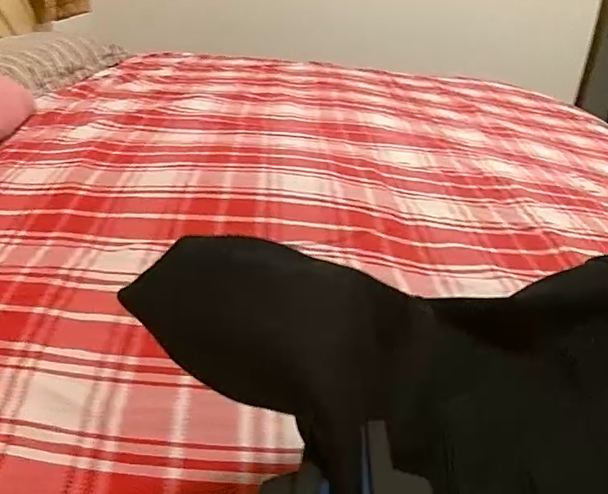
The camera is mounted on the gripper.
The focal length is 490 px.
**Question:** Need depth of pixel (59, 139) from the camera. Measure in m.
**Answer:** about 0.614 meters

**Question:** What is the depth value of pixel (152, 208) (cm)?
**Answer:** about 46.3 centimeters

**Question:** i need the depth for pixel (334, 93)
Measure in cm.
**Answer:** about 94.6 centimeters

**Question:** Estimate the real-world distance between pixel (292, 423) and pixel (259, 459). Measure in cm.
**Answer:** about 3.3 centimeters

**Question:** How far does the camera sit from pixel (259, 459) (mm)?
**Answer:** about 233 millimeters

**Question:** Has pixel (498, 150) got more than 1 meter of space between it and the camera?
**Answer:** no

